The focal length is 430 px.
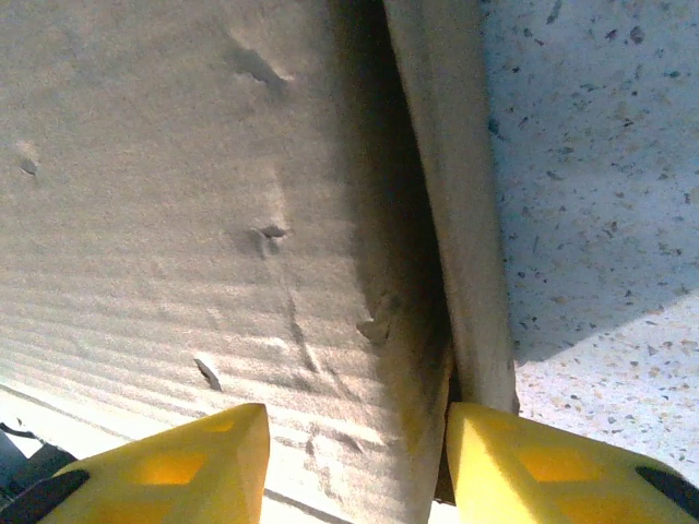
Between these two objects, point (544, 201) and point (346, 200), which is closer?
point (346, 200)

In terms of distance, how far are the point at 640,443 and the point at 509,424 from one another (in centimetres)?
10.6

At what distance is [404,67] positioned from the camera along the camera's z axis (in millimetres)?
71

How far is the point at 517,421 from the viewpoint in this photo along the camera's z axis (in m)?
0.079

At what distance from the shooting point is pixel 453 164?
0.086m

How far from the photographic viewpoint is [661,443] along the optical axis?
5.67 inches

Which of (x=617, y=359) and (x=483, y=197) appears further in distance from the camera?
(x=617, y=359)

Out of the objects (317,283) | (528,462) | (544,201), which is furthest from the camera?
(544,201)

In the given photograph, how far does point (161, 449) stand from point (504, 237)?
0.348 feet

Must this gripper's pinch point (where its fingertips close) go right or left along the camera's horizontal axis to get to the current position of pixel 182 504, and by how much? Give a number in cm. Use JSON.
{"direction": "left", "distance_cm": 2.4}

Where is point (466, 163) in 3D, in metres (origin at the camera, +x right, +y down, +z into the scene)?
(0.026, -0.023, 0.095)

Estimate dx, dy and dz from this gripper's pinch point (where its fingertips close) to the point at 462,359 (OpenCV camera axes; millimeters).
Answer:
(24, -14, 2)

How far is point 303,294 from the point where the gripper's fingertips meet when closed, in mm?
31

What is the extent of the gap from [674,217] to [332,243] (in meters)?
0.088

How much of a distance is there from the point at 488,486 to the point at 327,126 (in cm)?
6.6

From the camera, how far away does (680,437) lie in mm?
139

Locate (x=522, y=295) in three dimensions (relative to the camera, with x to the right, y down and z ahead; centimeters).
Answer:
(5.5, 0.9, 13.8)

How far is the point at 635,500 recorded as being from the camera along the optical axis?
5.6 cm

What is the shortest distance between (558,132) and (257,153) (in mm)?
76

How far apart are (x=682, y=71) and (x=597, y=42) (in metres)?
0.018

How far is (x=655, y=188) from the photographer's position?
0.344 feet

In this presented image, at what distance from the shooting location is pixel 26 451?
461 mm

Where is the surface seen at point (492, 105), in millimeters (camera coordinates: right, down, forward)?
(37, -42, 112)

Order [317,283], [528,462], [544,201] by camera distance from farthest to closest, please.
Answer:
1. [544,201]
2. [317,283]
3. [528,462]

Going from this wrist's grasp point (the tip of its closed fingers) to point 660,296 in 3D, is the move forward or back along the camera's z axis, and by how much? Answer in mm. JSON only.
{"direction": "forward", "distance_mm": 25}

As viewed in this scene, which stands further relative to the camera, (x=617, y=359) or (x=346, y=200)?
(x=617, y=359)

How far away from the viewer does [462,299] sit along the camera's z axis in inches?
3.55
